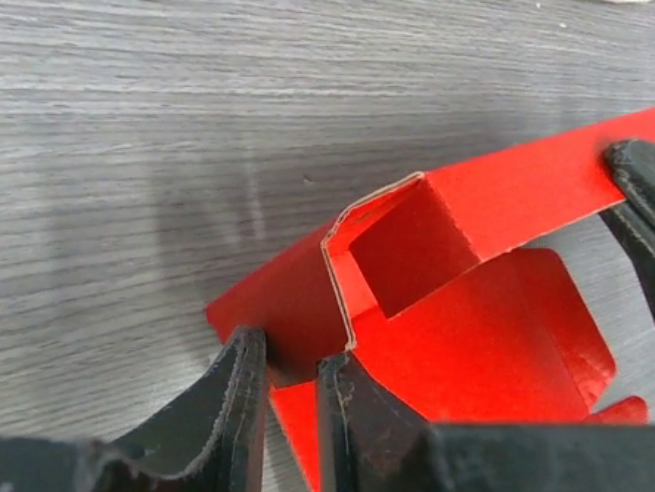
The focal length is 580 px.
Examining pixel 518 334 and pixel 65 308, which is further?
pixel 518 334

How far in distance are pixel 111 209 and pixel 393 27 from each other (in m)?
0.130

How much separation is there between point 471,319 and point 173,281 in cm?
12.2

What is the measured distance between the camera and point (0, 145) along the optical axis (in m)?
0.141

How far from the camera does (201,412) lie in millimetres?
88

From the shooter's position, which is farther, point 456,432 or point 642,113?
point 642,113

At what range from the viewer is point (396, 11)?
0.226m

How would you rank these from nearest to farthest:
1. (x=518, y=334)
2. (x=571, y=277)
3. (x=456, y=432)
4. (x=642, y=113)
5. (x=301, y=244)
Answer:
1. (x=456, y=432)
2. (x=301, y=244)
3. (x=642, y=113)
4. (x=518, y=334)
5. (x=571, y=277)

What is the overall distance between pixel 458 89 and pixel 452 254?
141 mm

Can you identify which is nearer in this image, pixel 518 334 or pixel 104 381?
pixel 104 381

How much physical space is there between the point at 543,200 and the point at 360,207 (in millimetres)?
48

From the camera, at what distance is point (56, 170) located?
0.489 ft

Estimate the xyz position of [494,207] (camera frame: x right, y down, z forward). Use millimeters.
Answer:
(37, -8, 132)

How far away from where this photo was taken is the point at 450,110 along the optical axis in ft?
0.800

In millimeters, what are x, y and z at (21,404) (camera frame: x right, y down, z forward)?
(-78, 40, 142)

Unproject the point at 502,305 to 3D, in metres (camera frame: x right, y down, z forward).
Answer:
(0.073, 0.025, 0.243)

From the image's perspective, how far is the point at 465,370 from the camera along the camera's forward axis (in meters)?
0.221

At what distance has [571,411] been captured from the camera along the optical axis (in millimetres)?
240

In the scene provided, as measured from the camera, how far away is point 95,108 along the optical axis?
6.13 inches

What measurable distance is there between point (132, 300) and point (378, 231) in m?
0.073

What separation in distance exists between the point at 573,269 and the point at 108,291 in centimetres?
23.3

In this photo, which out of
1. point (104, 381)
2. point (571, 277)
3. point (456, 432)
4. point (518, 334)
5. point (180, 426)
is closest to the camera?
point (456, 432)

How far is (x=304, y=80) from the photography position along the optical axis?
0.652 feet
